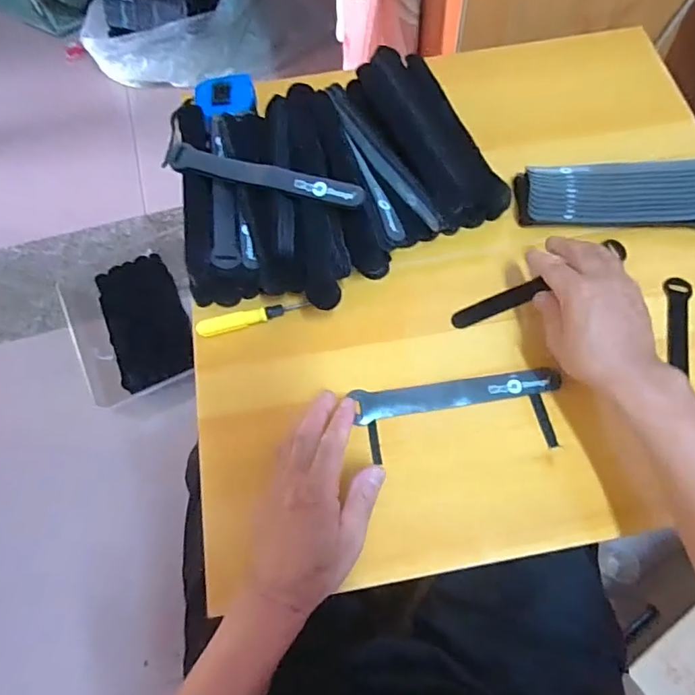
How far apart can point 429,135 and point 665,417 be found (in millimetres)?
346

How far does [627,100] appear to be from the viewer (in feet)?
2.033

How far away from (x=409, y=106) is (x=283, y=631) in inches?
19.49

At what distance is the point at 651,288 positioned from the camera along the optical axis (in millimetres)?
512

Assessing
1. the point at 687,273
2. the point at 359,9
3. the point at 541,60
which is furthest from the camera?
the point at 359,9

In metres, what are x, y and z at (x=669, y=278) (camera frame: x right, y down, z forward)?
(0.326, -0.070, 0.511)

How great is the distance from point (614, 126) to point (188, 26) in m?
1.077

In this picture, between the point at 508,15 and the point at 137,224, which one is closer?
the point at 508,15

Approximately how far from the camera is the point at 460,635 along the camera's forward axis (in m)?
0.457

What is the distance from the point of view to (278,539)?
1.261ft

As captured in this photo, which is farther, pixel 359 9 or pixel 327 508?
pixel 359 9

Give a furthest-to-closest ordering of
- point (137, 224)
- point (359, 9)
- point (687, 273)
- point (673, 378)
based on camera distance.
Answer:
1. point (137, 224)
2. point (359, 9)
3. point (687, 273)
4. point (673, 378)

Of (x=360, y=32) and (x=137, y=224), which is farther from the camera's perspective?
(x=137, y=224)

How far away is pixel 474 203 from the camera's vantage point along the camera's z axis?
50.9cm

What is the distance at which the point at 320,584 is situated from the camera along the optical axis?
373 millimetres

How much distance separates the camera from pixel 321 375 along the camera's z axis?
1.549 feet

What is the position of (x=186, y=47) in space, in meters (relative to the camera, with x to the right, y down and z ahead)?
(-0.384, -0.721, 1.277)

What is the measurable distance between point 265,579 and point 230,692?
0.073 metres

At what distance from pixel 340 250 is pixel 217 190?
0.144 m

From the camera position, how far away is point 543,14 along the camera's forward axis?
72.4cm

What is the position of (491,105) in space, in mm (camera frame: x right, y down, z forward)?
(184, -307, 656)

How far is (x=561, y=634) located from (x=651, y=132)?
1.815 feet

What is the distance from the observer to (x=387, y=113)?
0.541 metres
